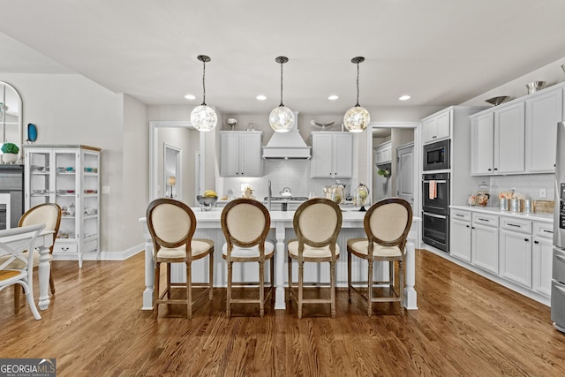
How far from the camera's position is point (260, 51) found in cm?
308

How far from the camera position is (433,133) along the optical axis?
4.88 meters

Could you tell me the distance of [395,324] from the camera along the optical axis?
7.98 ft

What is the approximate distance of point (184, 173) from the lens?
7277mm

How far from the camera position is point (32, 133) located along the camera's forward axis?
4.39 metres

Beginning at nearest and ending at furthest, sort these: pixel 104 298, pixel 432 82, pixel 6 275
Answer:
pixel 6 275
pixel 104 298
pixel 432 82

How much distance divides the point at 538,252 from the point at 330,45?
9.81 ft

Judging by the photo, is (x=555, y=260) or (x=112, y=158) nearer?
(x=555, y=260)

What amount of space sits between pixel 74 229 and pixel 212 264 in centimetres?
286

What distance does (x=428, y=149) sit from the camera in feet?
16.3

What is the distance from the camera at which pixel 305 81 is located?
4.00 m

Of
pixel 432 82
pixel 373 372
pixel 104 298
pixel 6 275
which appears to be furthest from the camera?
pixel 432 82

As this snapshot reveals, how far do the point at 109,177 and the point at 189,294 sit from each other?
3.09 metres

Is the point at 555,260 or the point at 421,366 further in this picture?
the point at 555,260

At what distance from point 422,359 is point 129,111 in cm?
507

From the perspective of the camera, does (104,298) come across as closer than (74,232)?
Yes

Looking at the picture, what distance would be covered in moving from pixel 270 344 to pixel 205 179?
3.62 metres

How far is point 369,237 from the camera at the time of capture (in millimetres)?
2535

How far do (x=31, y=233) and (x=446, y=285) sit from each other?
4.25 m

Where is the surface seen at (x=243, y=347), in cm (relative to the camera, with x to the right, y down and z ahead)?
(-29, 117, 208)

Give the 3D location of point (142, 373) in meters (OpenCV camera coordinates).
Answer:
(-0.89, 1.18, 1.80)

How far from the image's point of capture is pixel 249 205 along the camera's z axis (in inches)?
96.3

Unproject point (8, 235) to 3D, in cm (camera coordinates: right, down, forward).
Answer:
(-208, 35, 214)
